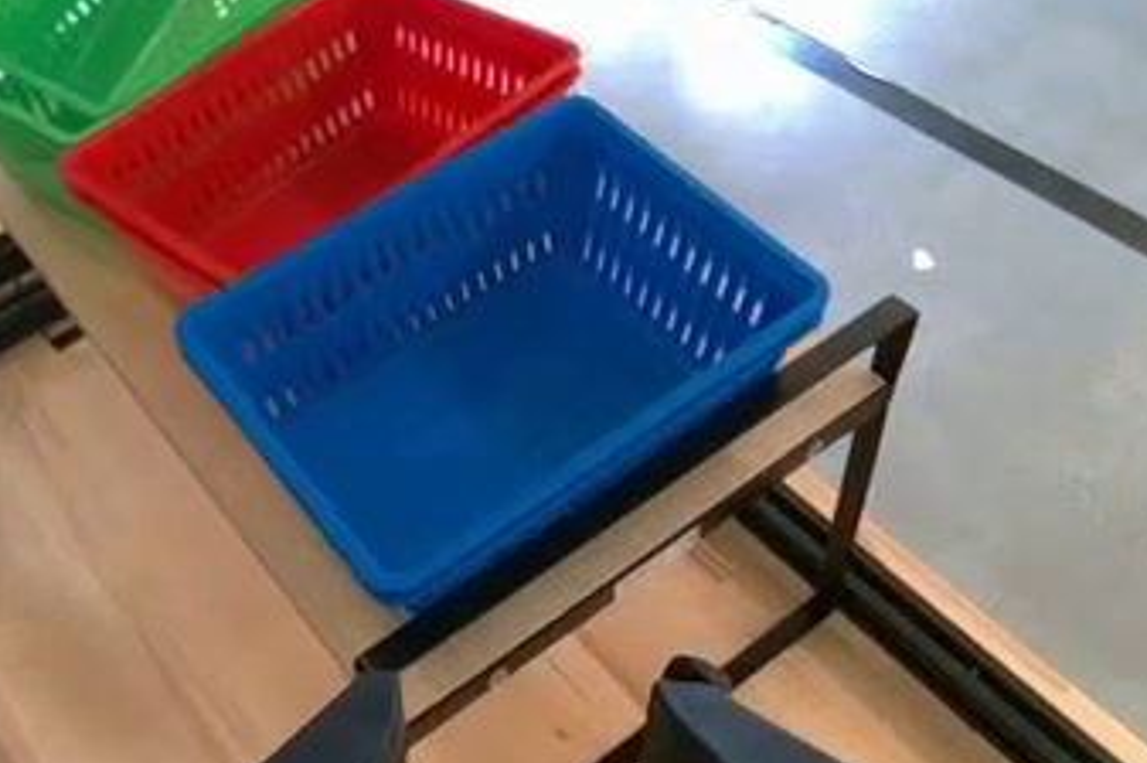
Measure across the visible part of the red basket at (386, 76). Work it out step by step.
True span ≈ 17.6 cm
Edges: (115, 227), (490, 13)
Apparent span = sqrt((490 - 115)^2 + (227 - 13)^2) = 432 px
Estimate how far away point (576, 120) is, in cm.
37.6
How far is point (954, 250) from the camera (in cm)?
174.9
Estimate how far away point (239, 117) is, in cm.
47.7
